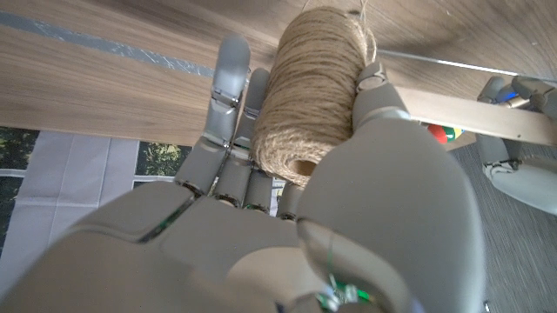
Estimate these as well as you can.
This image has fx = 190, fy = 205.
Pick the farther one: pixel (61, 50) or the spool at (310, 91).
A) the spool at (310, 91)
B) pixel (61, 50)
B
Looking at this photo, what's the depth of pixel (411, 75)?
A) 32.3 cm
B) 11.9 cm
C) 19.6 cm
A
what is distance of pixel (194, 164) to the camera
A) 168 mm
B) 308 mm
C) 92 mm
C
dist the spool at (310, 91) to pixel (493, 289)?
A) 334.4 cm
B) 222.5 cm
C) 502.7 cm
B
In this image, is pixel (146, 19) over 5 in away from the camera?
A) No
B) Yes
B
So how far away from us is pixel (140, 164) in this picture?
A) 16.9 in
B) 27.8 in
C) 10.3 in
A
